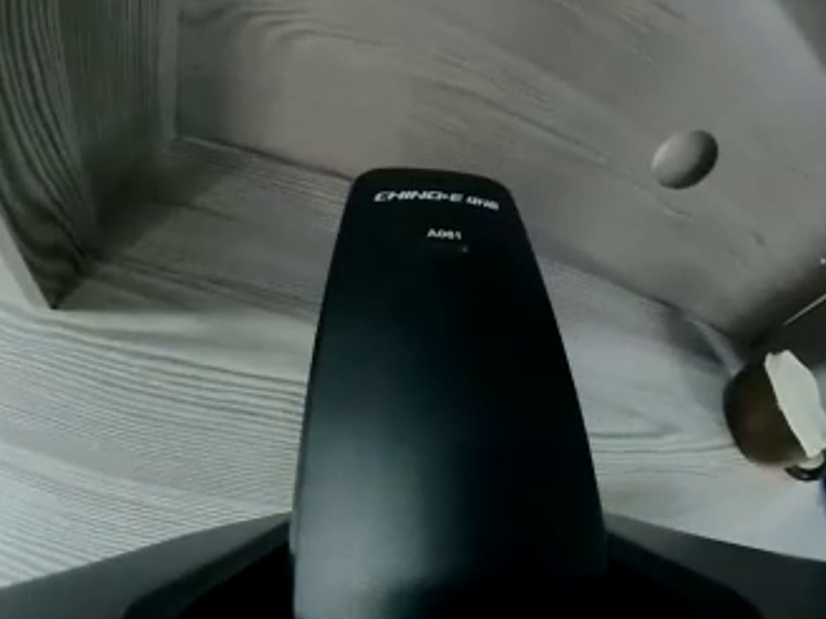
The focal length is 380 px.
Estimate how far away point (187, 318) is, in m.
0.143
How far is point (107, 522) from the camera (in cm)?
9.4
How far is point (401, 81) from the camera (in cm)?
18.1
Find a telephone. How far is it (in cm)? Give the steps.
Position in the image: (449, 408)
Endpoints: (305, 408), (580, 408)
Size in the image = 580 − 305 = 275 px
True size ≈ 7.4 cm
Depth = focal length × true size / size in the image = 380 × 7.4 / 275 = 10.2 cm
